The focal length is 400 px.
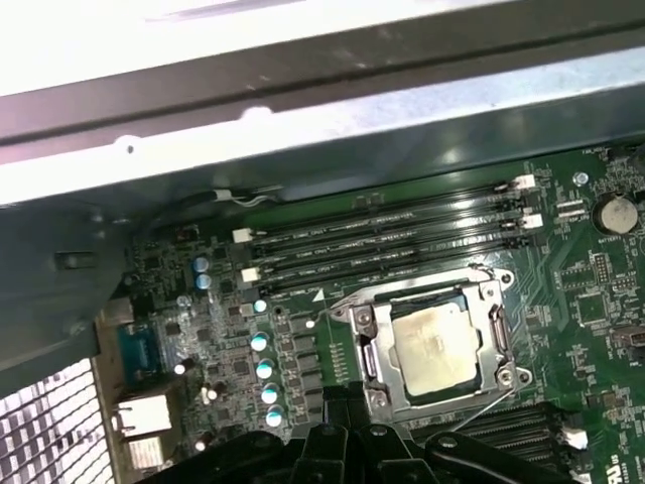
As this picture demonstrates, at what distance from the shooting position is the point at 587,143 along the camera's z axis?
0.22m

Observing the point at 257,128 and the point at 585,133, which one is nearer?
the point at 257,128

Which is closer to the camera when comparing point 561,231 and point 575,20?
point 575,20

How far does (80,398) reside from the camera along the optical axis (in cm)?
16.8

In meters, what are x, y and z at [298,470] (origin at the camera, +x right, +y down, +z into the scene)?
(-0.005, 0.050, 0.088)

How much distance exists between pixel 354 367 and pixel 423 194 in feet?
0.33

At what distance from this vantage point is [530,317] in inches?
8.66

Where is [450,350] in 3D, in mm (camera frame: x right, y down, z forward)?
(69, 55, 211)

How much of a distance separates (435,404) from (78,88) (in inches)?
8.29

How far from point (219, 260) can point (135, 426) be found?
0.293 feet

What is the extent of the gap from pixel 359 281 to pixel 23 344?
0.487ft

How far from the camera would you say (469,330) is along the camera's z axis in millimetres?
213

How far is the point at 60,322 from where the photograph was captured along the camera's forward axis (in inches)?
5.52

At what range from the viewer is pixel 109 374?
191 millimetres

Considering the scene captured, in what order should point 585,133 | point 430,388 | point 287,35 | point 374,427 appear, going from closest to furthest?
1. point 287,35
2. point 374,427
3. point 585,133
4. point 430,388

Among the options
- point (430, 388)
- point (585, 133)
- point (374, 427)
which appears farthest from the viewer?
point (430, 388)

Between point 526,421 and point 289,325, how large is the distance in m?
0.14

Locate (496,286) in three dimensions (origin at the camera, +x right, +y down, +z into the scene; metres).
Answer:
(0.095, 0.022, 0.214)

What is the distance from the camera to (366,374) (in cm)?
21.3

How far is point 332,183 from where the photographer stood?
20.3 centimetres

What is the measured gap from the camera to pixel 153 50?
0.07m

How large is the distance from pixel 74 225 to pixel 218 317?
0.10m

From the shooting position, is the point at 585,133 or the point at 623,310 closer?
the point at 585,133
